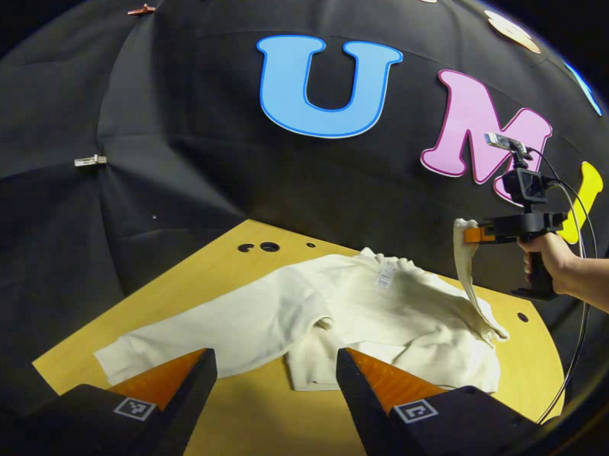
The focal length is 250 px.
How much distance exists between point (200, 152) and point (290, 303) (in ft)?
1.80

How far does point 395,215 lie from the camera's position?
620mm

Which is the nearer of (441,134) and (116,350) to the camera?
(116,350)

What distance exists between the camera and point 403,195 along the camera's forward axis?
579 millimetres

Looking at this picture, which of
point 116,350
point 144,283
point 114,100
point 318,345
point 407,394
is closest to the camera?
point 407,394

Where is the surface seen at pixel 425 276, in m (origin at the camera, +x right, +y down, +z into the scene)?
(0.359, 0.152, 0.638)

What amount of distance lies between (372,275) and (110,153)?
32.04 inches

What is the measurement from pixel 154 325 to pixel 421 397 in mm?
393

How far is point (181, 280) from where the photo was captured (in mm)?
459

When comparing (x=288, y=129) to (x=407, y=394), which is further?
(x=288, y=129)

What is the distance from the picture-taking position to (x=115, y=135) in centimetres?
46.4

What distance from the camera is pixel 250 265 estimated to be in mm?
575

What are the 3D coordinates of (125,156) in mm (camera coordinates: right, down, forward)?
(-488, -241, 520)

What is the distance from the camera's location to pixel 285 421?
0.21 metres

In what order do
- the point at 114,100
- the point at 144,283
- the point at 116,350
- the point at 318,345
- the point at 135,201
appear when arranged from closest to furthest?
the point at 116,350 < the point at 318,345 < the point at 114,100 < the point at 135,201 < the point at 144,283

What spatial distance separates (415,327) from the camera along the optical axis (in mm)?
433

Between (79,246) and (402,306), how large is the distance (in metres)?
0.91

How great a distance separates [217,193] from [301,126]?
370mm

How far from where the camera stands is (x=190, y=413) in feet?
0.24

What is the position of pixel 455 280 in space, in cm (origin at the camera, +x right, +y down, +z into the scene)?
(49.1, 17.9, 65.8)

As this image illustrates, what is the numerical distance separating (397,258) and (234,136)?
2.027ft

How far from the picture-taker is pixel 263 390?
0.838 ft
